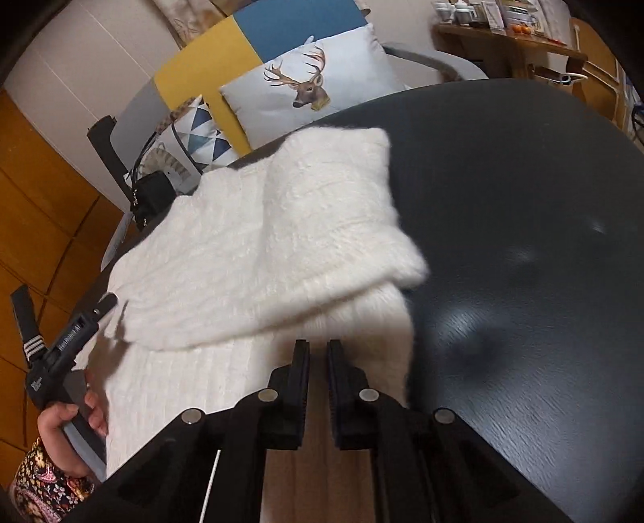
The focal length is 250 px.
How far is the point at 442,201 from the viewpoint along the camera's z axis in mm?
156

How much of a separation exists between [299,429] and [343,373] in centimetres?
3.0

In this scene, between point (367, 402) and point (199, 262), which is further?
point (199, 262)

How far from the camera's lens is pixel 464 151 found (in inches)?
6.69

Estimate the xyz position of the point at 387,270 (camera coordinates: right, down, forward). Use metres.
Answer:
(0.035, -0.006, 0.121)

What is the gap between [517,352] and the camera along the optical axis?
94 mm

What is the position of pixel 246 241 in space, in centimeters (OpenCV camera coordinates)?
(-6.4, -3.6, 21.3)

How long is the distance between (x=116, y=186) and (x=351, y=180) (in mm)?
1682

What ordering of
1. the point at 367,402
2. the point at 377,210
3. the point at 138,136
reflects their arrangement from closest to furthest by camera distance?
the point at 367,402
the point at 377,210
the point at 138,136

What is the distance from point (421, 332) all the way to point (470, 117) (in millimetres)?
246

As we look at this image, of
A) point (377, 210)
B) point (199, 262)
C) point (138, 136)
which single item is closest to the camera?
point (377, 210)

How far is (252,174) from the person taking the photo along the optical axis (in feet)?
0.854

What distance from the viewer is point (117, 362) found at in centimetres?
23.2

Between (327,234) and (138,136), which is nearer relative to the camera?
(327,234)

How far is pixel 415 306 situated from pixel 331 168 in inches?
4.40

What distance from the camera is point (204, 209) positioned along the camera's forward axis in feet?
0.908

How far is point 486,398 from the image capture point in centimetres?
9.2

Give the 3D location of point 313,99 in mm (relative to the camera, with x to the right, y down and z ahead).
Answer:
(-11, -511, 559)

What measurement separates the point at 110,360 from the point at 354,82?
0.825 meters

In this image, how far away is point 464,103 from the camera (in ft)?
0.676

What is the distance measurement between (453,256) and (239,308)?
0.490 ft

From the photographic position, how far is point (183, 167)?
2.287 feet
